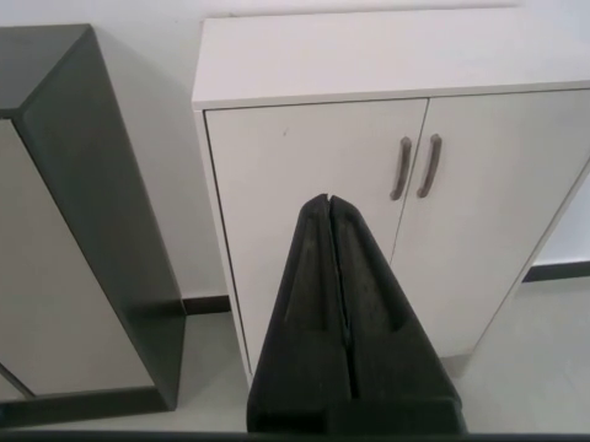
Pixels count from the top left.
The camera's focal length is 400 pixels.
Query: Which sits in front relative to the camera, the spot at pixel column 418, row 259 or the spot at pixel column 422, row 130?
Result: The spot at pixel column 422, row 130
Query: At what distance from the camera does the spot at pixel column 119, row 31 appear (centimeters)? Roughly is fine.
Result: 59 centimeters
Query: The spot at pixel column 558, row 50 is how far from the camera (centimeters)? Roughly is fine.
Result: 50 centimeters
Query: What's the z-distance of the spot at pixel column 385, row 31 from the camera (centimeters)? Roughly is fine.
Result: 54 centimeters
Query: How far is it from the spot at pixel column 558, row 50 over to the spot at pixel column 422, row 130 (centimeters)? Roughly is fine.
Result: 22 centimeters
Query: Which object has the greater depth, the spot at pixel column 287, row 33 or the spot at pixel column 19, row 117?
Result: The spot at pixel column 287, row 33
